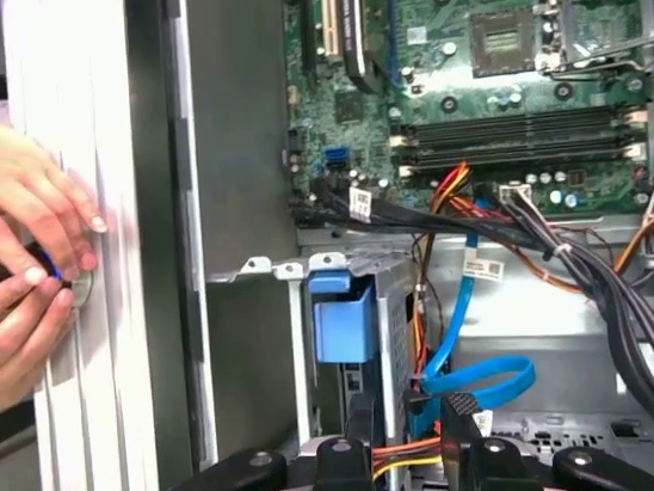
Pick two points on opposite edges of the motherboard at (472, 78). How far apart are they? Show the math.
Physical size ≈ 24.6 cm
Endpoints: (288, 78), (648, 78)
Size in pixels = 648 - 288 = 360 px
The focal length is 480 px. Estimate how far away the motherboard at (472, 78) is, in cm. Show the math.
Depth = focal length · physical size / size in pixels = 480 · 24.6 / 360 = 32.8 cm
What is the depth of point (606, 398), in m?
0.324
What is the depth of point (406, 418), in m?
0.227
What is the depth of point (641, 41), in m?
0.276
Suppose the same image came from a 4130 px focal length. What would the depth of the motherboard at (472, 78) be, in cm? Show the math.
Depth = focal length · physical size / size in pixels = 4130 · 24.6 / 360 = 282.2 cm
